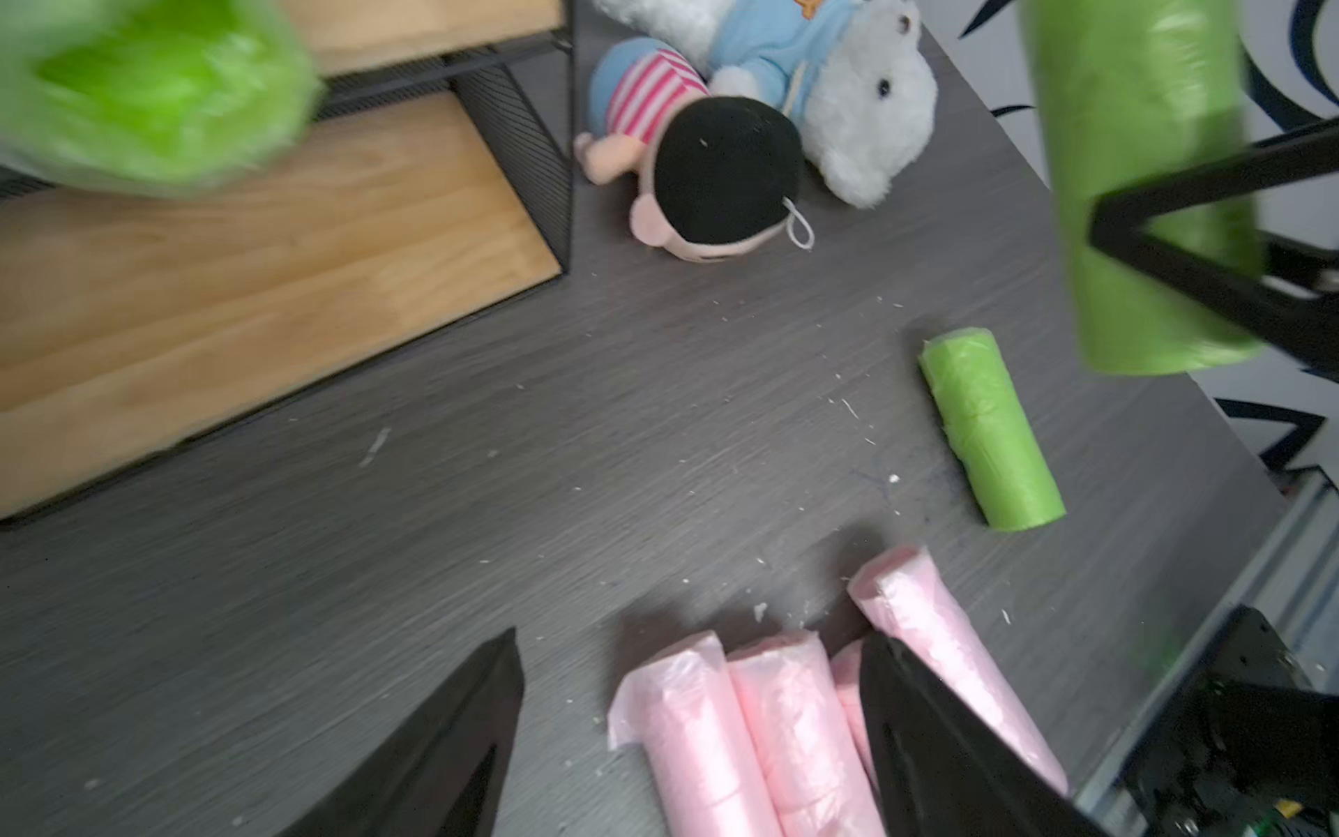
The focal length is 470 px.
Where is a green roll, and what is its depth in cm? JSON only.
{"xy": [987, 428], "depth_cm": 32.9}
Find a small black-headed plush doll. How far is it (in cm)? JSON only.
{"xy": [713, 152], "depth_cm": 27.4}
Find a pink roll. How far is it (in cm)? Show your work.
Location: (778, 669)
Endpoints: (759, 759), (849, 729)
Size in pixels = √((849 − 759)² + (759 − 729)²) = 95 px
Physical size ≈ 4.9 cm
Depth = focal length × physical size ÷ size in pixels = 470 × 4.9 ÷ 95 = 24.2 cm
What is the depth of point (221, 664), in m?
0.21
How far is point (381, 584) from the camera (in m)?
0.24
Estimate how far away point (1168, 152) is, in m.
0.16
